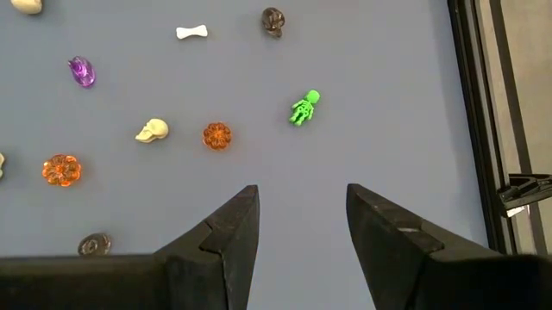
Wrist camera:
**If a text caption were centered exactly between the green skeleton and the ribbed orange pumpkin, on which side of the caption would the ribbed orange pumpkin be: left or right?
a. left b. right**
a

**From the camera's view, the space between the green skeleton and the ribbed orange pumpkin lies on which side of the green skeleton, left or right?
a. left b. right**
a

